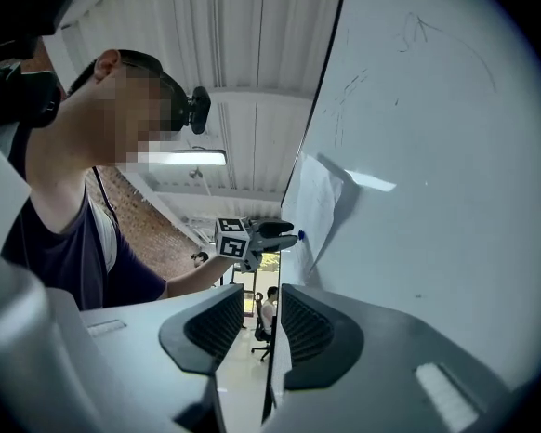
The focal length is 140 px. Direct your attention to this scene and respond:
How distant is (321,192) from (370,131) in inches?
5.46

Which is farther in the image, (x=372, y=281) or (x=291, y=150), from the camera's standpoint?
(x=291, y=150)

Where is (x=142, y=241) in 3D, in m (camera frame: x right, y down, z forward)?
(-2.636, 0.510, 2.259)

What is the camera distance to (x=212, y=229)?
4.297m

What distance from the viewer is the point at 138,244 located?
2116 mm

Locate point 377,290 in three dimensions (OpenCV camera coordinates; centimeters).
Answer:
(11.4, 7.8, 11.9)

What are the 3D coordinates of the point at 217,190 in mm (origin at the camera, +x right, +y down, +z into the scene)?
(-1080, -530, 2759)

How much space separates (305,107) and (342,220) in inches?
60.57

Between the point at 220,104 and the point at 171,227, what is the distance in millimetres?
3460

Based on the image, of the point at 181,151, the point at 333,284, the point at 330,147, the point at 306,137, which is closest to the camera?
the point at 333,284

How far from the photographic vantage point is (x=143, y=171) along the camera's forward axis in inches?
86.60

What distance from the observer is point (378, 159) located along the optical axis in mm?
135

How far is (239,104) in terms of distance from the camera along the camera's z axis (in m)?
1.328

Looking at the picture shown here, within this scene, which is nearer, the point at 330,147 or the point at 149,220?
the point at 330,147

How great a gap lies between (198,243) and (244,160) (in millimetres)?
4535

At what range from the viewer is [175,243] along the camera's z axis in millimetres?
3648

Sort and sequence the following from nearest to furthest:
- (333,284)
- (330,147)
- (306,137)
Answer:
(333,284)
(330,147)
(306,137)

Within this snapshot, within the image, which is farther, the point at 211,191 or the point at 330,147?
the point at 211,191

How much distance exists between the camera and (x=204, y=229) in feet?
14.128

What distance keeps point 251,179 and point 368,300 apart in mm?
2591

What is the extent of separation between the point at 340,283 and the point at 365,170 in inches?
6.47

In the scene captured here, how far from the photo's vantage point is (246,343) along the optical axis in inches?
113.35

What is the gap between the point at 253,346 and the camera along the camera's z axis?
2.809 m
